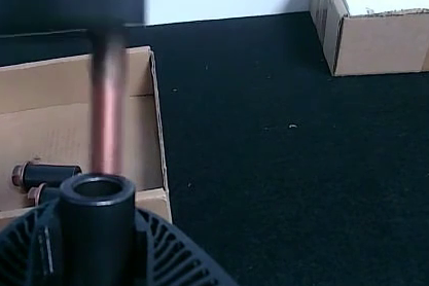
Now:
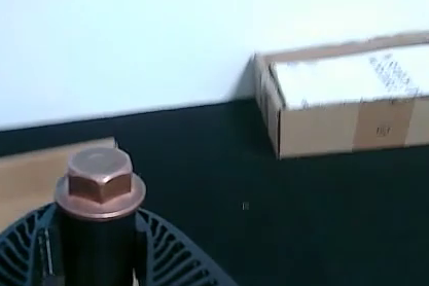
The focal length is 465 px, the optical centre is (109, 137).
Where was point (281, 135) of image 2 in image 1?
[340, 47]
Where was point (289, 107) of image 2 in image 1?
[353, 16]
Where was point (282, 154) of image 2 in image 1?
[338, 71]
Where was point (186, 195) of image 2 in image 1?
[226, 112]
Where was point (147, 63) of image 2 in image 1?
out of view
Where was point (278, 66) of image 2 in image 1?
out of view
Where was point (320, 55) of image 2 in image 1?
out of view
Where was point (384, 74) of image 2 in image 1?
out of view
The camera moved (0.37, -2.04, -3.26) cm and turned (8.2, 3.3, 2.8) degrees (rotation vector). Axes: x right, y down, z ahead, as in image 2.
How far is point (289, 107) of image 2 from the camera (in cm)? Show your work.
Same point in image 1: (353, 16)
Lens distortion: small
Corrected for the turn = (353, 16) rotated by (-8.2, -3.3, -2.8) degrees = (309, 77)
Parallax in y = 77 - 107 = -30 px
Pixels from centre = 77 - 137 = -60 px
Depth = (focal length * move down - pixels from centre * move ahead) / parallax = (465 * (-2.04) - (-60) * (-3.26)) / (-30) = (-948.6 - 195.6) / (-30) = -1144.2 / (-30) = 38.1 cm
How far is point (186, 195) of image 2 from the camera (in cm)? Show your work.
Same point in image 1: (226, 112)
Lens distortion: small
Corrected for the turn = (226, 112) rotated by (-8.2, -3.3, -2.8) degrees = (198, 174)
Parallax in y = 174 - 195 = -21 px
Pixels from centre = 174 - 137 = 37 px
Depth = (focal length * move down - pixels from centre * move ahead) / parallax = (465 * (-2.04) - 37 * (-3.26)) / (-21) = (-948.6 - (-120.62)) / (-21) = -827.98 / (-21) = 39.4 cm
